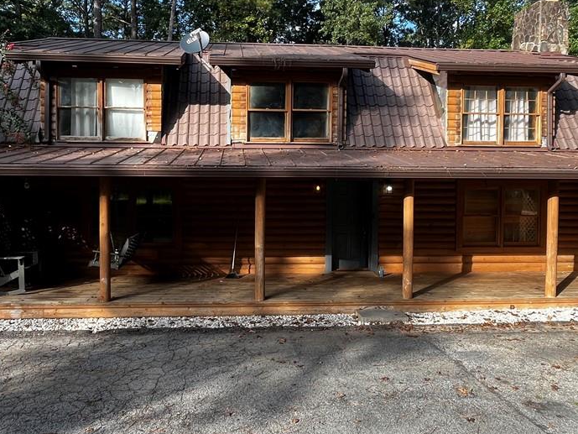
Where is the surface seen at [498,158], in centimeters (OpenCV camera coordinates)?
(385, -111, 781)

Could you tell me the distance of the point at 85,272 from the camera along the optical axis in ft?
28.1

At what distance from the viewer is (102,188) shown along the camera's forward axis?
640 cm

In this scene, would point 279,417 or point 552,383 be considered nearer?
point 279,417

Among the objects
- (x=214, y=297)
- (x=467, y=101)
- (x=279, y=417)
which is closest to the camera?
(x=279, y=417)

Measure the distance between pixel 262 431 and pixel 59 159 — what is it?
197 inches

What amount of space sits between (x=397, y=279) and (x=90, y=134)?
6900 mm

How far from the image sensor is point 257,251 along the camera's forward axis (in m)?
6.78

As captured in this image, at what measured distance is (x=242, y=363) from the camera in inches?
203

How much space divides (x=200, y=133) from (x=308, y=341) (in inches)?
184

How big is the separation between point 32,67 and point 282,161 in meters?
6.29

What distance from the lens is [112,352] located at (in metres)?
5.38

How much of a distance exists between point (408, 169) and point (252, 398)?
412 cm

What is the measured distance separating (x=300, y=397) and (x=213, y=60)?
242 inches

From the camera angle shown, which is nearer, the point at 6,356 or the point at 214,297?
the point at 6,356

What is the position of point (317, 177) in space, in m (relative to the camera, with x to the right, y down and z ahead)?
(0.43, -0.63, 6.46)

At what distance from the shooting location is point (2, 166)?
574cm

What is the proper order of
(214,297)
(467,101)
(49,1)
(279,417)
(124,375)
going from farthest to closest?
(49,1) → (467,101) → (214,297) → (124,375) → (279,417)

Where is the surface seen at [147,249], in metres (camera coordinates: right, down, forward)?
(-3.00, 0.67, 8.58)

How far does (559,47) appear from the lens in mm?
10955

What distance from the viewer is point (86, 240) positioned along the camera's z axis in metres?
8.51

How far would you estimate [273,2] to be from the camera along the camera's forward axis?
61.3ft
